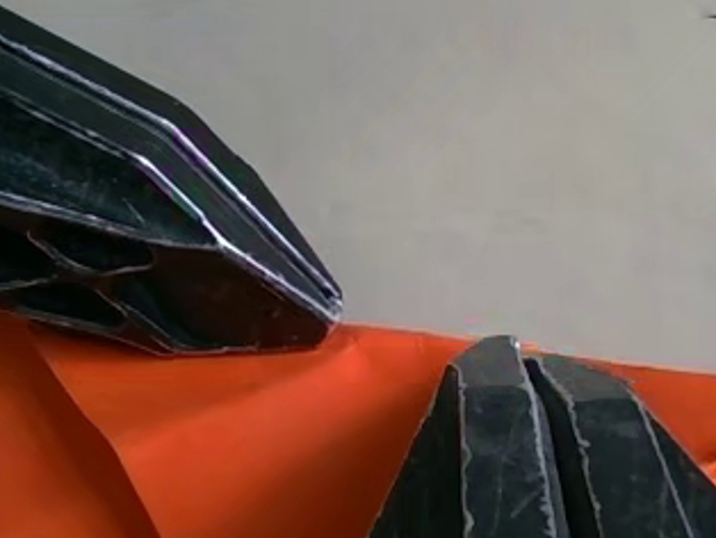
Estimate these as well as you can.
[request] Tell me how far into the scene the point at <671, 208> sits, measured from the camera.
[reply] 126 mm.
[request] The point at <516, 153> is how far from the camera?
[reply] 134 mm.
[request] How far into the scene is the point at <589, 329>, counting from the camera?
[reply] 114 mm.
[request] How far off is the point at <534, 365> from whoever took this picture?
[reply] 92 mm.
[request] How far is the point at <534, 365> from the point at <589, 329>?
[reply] 25 mm.
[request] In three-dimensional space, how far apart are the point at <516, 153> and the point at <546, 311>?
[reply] 29 mm.
